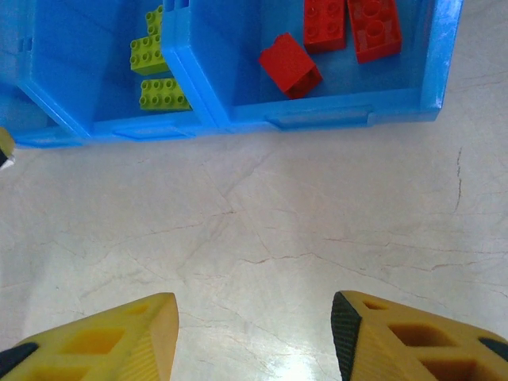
If the lime green lego at (147,59) tows the red studded plastic brick at (286,61) behind it, which way is the pair heading in the image, left or right?
left
In a right-to-left scan of the image, is the blue container at (71,91) met before or after the midpoint?
after
With x increasing to the right across the image, is the x-coordinate of the red studded plastic brick at (286,61) greater than that of the lime green lego at (147,59)?
yes
To spot the blue container at (71,91) near the end of an edge-to-edge sweep of the photo, should the sweep begin at the right or left edge?
right
